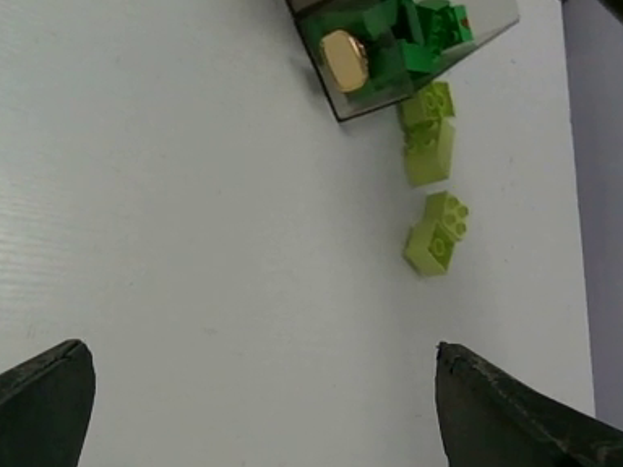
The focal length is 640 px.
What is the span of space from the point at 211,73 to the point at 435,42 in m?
0.225

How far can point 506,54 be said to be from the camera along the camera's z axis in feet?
2.291

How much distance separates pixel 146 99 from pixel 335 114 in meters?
0.158

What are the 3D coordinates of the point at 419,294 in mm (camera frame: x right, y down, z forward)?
(86, 49, 510)

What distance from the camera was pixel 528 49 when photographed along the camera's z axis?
73.9 centimetres

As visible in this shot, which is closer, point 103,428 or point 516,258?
point 103,428

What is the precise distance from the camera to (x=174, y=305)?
34.2 centimetres

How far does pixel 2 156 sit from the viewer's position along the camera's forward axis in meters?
0.290

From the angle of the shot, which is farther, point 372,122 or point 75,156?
point 372,122

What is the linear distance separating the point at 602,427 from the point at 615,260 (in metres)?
0.766

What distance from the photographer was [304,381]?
1.319 feet

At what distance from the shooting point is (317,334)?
0.417 metres

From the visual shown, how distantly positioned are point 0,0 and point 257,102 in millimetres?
161

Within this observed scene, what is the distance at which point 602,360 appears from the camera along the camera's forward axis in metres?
0.768

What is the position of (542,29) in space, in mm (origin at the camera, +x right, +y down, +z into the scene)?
(272, -239, 780)

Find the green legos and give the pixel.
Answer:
[403, 28]

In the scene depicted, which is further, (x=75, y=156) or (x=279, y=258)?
(x=279, y=258)

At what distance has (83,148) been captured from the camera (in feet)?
1.050
